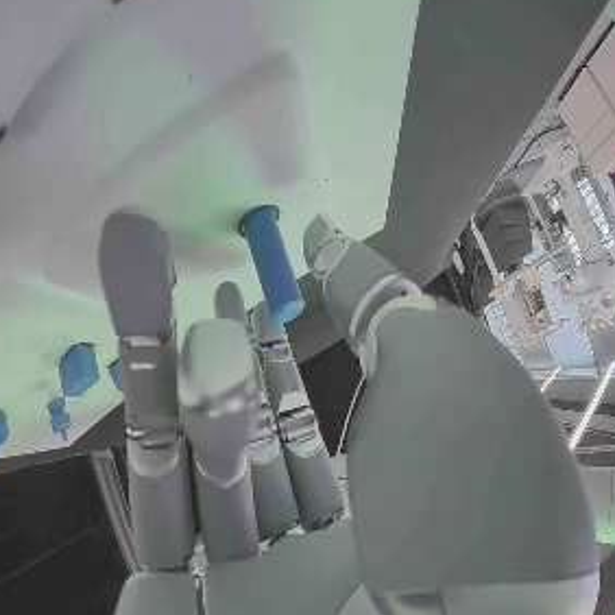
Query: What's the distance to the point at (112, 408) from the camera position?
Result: ~26.1cm
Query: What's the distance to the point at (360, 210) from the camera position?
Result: ~19.5cm
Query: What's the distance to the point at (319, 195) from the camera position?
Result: ~15.6cm
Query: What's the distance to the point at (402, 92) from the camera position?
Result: ~11.7cm
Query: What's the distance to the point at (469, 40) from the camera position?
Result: ~10.0cm
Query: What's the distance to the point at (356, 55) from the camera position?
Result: ~9.3cm
